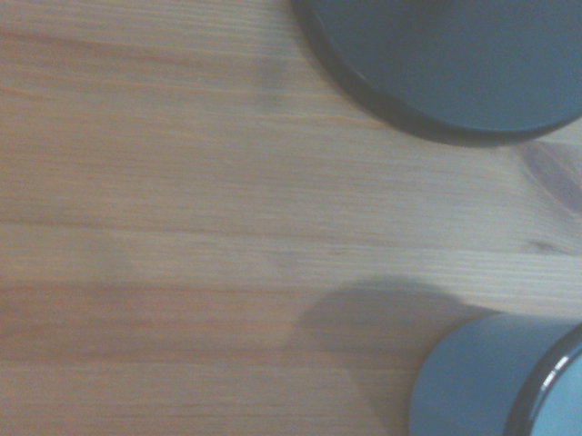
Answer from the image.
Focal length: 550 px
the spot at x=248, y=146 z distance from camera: 21.1 centimeters.
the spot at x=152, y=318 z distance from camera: 19.8 centimeters.
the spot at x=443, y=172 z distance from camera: 22.1 centimeters.
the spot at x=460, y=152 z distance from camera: 22.3 centimeters.
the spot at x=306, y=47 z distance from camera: 21.9 centimeters.
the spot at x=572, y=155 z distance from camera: 23.0 centimeters.
